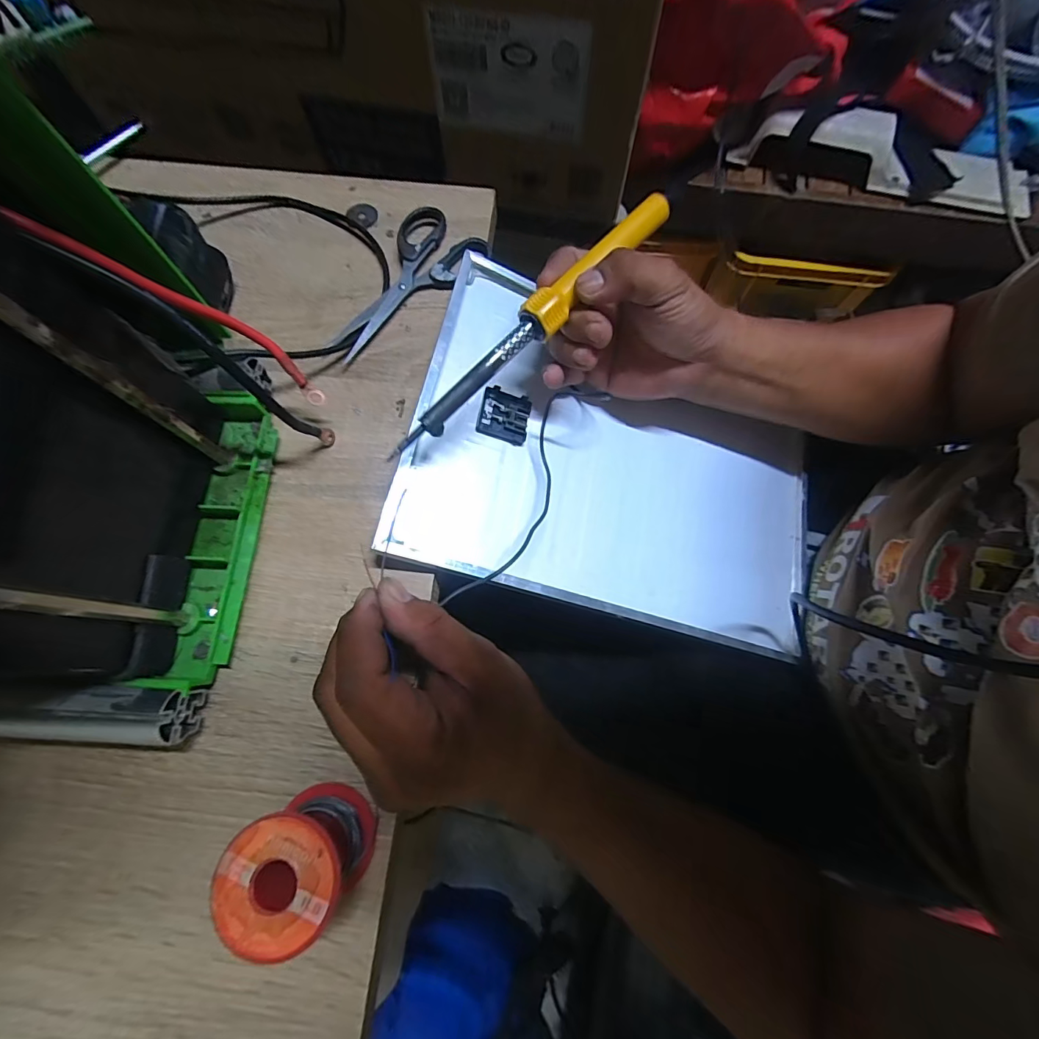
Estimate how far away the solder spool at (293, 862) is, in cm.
21.8
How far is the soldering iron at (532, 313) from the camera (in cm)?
27.3
